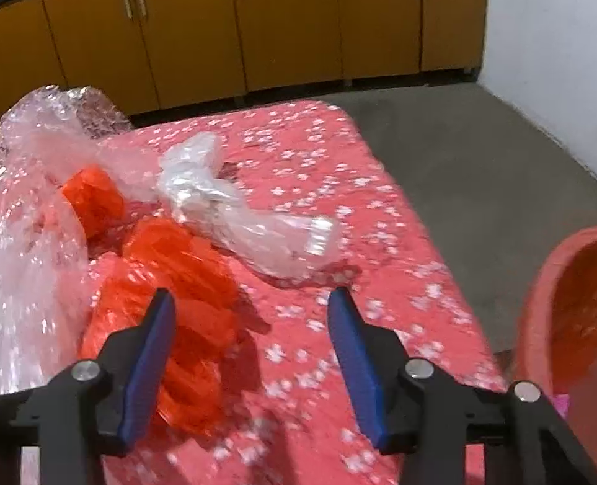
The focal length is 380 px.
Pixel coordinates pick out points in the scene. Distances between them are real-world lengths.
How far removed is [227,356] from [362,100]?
5.094 feet

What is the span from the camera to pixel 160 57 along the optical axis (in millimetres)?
1317

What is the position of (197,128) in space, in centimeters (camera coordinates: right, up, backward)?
(-10.8, 12.2, -38.8)

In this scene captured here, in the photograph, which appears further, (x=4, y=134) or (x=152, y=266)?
(x=4, y=134)

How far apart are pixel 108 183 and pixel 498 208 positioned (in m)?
1.095

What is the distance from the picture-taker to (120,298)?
145 mm

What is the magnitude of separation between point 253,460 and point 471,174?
1.203 meters

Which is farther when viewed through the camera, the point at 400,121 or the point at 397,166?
the point at 400,121

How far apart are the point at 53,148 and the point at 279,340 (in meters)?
0.212

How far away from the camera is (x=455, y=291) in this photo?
8.77 inches

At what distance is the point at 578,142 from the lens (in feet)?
3.704

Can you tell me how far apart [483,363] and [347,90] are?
1640 mm

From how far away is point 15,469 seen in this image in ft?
0.174

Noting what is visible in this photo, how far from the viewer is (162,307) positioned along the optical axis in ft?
0.342

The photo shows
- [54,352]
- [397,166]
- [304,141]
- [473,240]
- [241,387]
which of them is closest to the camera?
[54,352]

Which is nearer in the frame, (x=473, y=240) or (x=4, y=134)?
(x=4, y=134)

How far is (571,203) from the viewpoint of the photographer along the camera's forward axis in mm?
1021

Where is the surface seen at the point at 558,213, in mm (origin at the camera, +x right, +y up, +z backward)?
(826, 68, -997)

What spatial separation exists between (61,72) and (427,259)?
1616mm

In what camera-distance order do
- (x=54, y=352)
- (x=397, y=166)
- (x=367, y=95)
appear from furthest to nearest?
(x=367, y=95), (x=397, y=166), (x=54, y=352)

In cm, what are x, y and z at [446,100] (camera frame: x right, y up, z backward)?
(68.6, 62.0, -154.5)

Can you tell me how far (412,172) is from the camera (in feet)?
3.860

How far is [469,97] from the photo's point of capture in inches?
61.68
